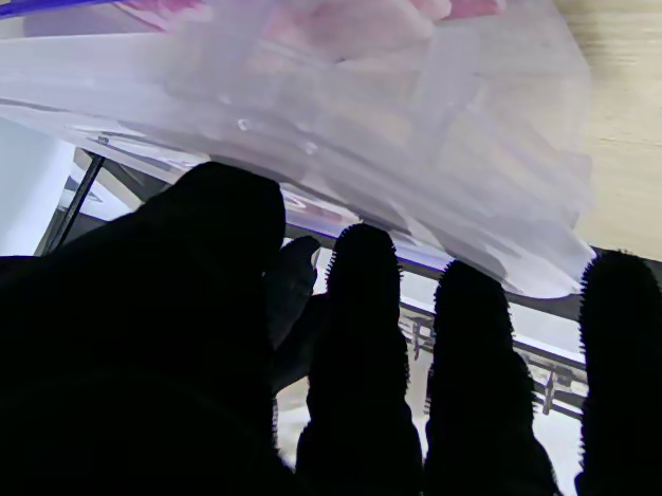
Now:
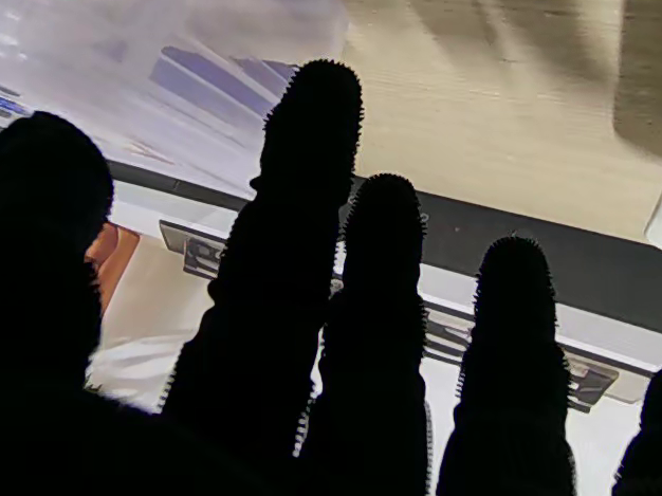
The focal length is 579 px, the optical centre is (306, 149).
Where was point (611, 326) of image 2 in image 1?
out of view
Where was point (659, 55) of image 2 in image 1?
out of view
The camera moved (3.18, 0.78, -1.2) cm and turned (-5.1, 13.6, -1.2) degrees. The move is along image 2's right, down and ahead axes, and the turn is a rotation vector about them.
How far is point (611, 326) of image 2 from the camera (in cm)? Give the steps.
Match in image 1: out of view, so can't triangulate
Depth: about 46.5 cm
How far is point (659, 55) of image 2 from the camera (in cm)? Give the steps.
Match in image 1: out of view, so can't triangulate
Depth: about 18.9 cm
